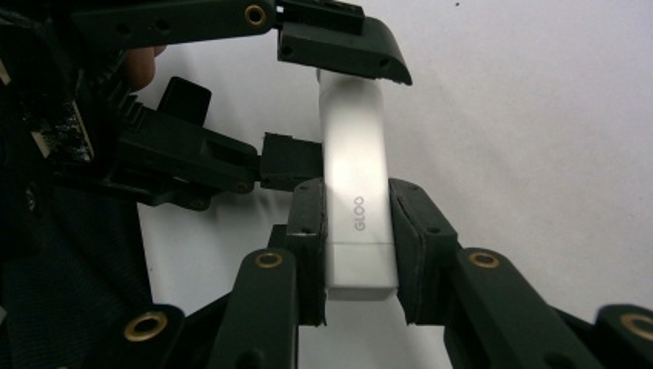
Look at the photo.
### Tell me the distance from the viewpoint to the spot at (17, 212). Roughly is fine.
0.09 m.

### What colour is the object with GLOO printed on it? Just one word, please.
White

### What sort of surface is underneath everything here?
A plain white surface

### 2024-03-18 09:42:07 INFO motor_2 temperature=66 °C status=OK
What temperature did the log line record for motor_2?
The log recorded 66 °C for motor_2.

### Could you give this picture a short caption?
Gripper fingers around a GLOO stick

